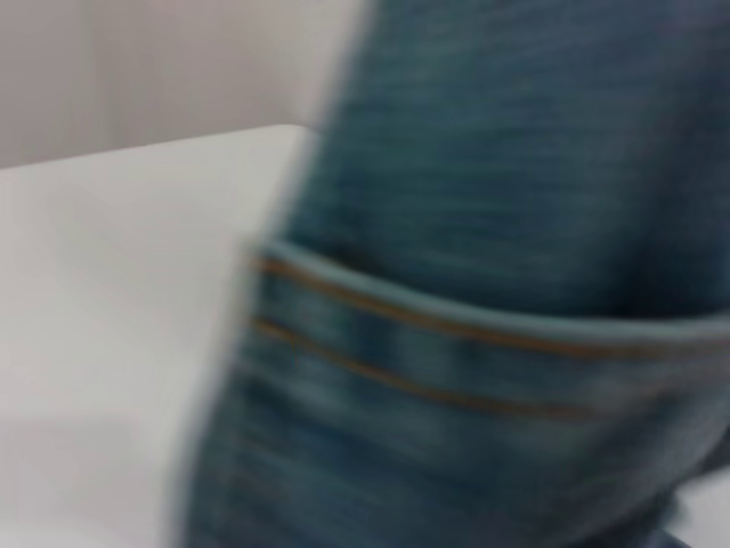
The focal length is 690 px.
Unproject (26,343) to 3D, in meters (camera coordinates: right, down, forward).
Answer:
(-0.193, 0.038, 0.389)

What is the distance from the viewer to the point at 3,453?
12.19 inches

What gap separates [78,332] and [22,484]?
0.396 feet

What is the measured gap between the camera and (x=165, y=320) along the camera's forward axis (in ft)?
1.357

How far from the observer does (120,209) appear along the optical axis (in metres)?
0.563

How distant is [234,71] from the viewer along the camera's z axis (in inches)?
32.74

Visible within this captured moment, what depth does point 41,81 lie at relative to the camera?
0.830 m

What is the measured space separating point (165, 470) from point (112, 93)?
71.9 centimetres

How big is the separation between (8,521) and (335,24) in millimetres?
518

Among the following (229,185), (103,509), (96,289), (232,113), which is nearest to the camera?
(103,509)

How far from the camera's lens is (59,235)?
518 millimetres

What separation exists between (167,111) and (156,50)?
0.256 feet

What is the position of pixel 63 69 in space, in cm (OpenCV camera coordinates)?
(-37.5, -25.0, 84.6)

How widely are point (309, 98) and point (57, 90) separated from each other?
334 mm

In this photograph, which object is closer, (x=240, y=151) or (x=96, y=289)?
(x=96, y=289)

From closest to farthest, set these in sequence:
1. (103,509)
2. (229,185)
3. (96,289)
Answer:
(103,509) < (96,289) < (229,185)

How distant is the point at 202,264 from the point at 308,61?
0.327 meters

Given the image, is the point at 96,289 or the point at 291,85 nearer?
the point at 96,289

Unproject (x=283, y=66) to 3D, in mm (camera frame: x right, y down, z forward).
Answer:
(-98, -229, 761)

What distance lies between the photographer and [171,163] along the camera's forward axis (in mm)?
668

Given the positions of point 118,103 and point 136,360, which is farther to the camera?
point 118,103

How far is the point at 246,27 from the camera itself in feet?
2.576

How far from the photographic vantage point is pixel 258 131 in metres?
0.772
